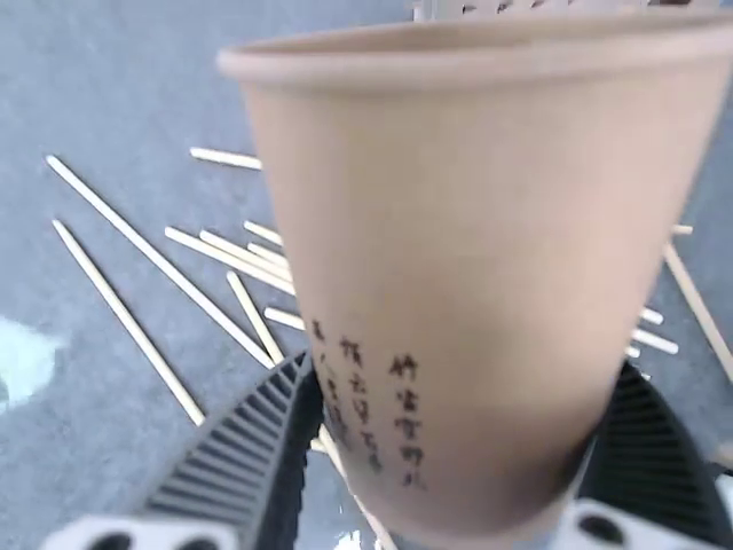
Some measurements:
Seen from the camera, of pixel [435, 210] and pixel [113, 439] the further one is pixel [113, 439].
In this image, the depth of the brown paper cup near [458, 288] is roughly 6.3 cm.
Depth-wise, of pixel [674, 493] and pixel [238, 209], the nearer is pixel [674, 493].
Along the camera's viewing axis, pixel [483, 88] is 4.6 cm out.
